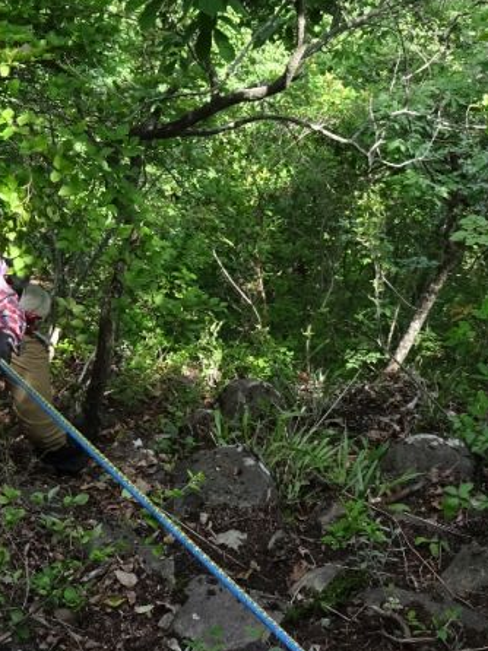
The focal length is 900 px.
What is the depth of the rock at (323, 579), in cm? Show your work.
Opposite edges: (290, 589), (350, 572)
Actual size ≈ 27.4 cm
Apparent size = √((350 − 290)² + (589 − 572)²) = 62 px
Distance from the camera = focal length × actual size / apparent size = 900 × 27.4 / 62 = 397.7 cm
